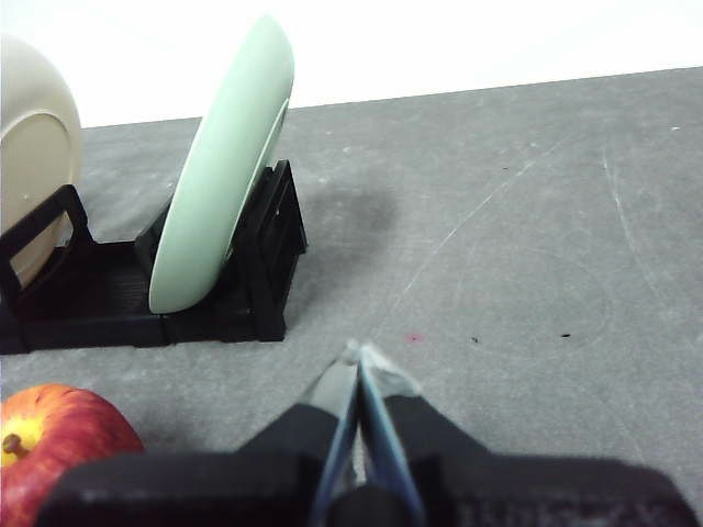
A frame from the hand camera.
the apple left/right of gripper ... left
gripper tip distance to the plate located at (237, 132) ... 6 in
the apple up/down from approach axis (gripper frame) ... down by 2 in
